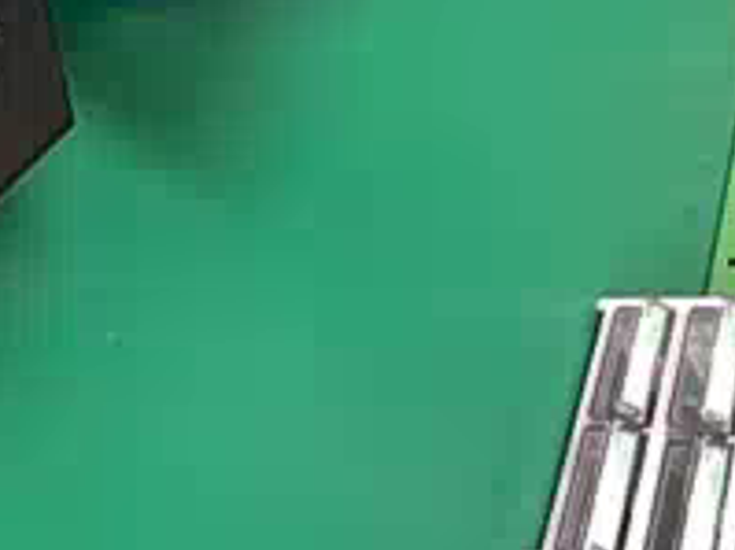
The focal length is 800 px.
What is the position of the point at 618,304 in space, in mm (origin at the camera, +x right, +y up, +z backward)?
(149, -18, -502)

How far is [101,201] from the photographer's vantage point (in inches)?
9.71

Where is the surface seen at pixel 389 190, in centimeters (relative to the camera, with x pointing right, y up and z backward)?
(0.9, 3.8, -35.9)

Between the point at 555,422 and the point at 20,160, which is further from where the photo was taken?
the point at 555,422

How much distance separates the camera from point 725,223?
67.4cm

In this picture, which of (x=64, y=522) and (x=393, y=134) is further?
(x=393, y=134)

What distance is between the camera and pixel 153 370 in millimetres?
260

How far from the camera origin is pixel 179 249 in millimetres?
269

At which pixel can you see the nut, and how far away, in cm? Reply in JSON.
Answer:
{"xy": [5, 123], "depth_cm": 17.3}

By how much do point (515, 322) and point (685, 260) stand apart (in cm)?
24.1

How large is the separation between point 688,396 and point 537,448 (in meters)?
0.083

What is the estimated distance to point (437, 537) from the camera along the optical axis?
0.381m

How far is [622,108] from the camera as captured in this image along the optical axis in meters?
0.547

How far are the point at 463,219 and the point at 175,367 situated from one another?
0.607 ft

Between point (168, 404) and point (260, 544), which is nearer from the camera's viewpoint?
point (168, 404)

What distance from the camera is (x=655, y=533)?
16.32 inches

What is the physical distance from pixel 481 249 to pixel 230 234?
166mm

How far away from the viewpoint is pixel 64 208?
236 mm
